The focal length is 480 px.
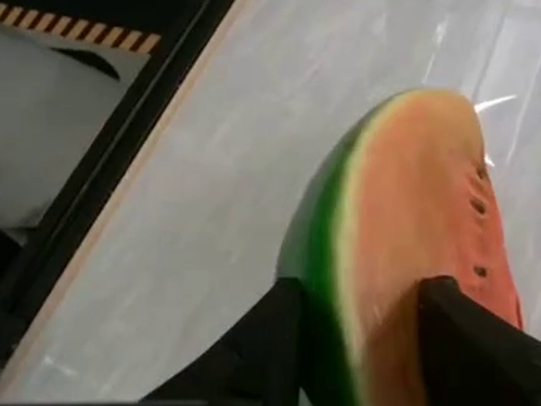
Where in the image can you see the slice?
[409, 256]

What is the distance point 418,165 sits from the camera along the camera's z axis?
0.110 m

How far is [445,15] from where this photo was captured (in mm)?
166

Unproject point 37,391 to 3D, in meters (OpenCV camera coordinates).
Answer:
(-0.067, 0.055, 0.146)

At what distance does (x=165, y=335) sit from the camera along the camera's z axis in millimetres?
144

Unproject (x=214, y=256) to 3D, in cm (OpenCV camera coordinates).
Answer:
(-1.6, 1.6, 15.0)

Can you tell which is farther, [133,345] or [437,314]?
[133,345]

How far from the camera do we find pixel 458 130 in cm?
12.2

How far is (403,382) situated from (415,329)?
1.1 cm

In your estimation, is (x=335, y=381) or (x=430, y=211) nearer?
(x=335, y=381)

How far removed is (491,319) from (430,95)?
0.063m

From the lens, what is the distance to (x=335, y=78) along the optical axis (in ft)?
0.544

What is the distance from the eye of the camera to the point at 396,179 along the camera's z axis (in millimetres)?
105

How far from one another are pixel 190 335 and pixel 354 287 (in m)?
0.069

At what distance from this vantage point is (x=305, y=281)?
94 mm

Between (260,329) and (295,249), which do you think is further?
(295,249)

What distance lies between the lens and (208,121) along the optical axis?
0.560 ft

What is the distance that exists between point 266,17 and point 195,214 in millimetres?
81
